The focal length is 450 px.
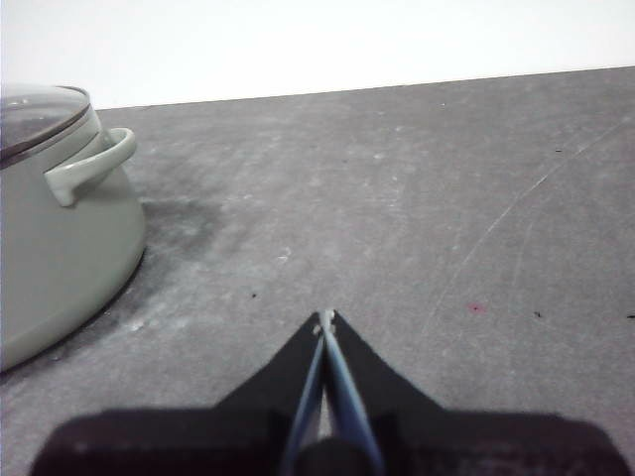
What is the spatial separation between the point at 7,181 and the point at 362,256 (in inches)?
9.48

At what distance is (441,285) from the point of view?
1.050 ft

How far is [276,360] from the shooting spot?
9.8cm

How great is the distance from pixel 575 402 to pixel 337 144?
410 millimetres

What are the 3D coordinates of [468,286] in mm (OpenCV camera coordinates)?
(101, 35, 315)

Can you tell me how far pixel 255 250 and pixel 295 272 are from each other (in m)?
0.053

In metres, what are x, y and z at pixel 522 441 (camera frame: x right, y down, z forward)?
(0.024, 0.025, 0.054)

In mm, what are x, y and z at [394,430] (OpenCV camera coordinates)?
(9, 27, 61)

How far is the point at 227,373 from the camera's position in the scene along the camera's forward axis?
280 mm

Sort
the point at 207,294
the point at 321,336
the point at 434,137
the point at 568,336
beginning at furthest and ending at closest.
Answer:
the point at 434,137 > the point at 207,294 > the point at 568,336 > the point at 321,336

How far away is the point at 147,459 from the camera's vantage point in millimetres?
53

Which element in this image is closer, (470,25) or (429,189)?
(429,189)

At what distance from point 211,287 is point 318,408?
251mm

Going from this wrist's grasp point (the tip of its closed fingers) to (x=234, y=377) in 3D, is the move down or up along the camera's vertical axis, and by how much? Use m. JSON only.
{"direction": "down", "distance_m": 0.061}

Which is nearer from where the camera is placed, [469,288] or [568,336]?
[568,336]

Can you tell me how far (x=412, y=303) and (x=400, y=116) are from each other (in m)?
0.377

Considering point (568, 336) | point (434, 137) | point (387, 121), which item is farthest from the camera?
point (387, 121)

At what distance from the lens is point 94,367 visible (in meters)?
0.300

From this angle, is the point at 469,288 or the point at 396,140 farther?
the point at 396,140

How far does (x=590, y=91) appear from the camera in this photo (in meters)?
0.591

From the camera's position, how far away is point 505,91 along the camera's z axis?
0.639 metres

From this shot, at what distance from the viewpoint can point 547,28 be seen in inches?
25.73

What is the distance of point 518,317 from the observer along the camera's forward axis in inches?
11.21

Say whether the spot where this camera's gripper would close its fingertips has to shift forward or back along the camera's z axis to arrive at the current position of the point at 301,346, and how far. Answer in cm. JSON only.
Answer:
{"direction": "back", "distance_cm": 2.9}

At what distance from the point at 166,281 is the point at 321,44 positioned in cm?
51.9

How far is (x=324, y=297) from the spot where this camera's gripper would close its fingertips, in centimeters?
19.3

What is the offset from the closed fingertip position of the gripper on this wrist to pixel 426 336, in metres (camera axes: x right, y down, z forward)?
(0.064, 0.037, 0.149)
